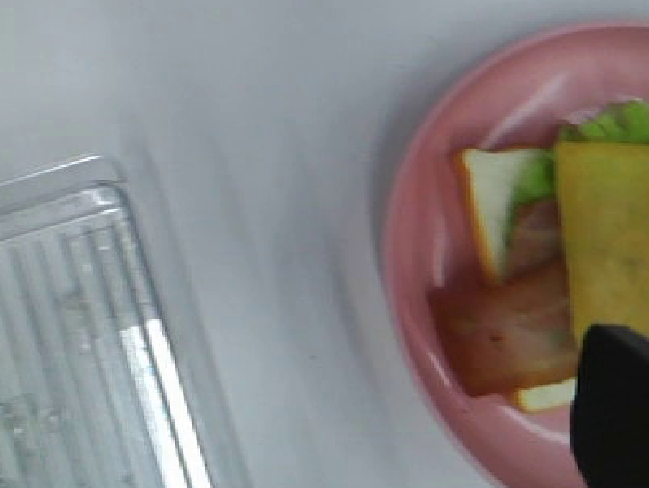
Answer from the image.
- the plate near (415, 231) z distance from camera (meters): 0.342
- the spot at pixel (281, 259) z distance from camera (meters): 0.349
- the spot at pixel (351, 217) z distance from camera (meters): 0.351
- the spot at pixel (343, 16) z distance from camera (meters): 0.351
- the spot at pixel (311, 256) z distance from camera (meters): 0.350
- the spot at pixel (161, 278) z distance from camera (meters): 0.346
- the spot at pixel (346, 180) z-depth (meters): 0.351
